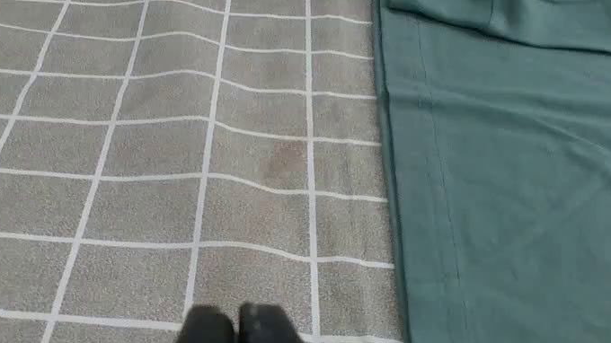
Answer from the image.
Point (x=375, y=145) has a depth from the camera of 0.387 metres.
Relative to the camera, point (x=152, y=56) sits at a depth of 0.423 metres.
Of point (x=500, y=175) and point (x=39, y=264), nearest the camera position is point (x=39, y=264).
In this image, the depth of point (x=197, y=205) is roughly 0.338 metres.
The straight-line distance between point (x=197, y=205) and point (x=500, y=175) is 0.137 metres.
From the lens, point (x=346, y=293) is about 0.311 metres away.
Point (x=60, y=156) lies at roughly 0.353 metres from the camera.
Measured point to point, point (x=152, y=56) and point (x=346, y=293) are 0.182 metres apart.
